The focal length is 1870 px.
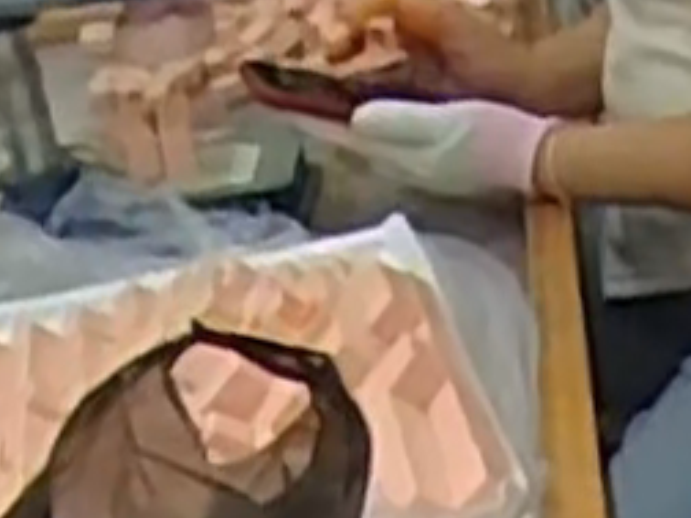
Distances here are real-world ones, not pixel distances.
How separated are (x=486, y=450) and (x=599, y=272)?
1.394 feet

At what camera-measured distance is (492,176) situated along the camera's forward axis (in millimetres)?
1229

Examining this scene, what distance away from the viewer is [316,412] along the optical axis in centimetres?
70.3

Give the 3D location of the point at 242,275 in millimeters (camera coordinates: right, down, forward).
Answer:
(-58, 10, 1096)

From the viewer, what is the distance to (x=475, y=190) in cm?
124.4

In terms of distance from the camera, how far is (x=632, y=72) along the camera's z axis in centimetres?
125.4

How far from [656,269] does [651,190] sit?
3.32 inches

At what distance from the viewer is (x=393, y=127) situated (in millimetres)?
1198

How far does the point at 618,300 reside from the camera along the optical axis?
128.1 centimetres

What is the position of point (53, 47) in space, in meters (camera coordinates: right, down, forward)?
(-0.249, -0.182, 1.687)

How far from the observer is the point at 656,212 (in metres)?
1.19

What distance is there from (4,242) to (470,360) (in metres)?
0.34

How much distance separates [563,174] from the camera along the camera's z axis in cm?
117.9

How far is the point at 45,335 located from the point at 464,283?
237 mm

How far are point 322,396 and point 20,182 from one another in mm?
692

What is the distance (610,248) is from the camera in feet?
4.08

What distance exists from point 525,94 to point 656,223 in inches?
7.29

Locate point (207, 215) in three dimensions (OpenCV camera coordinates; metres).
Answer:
(-0.089, -0.028, 1.253)
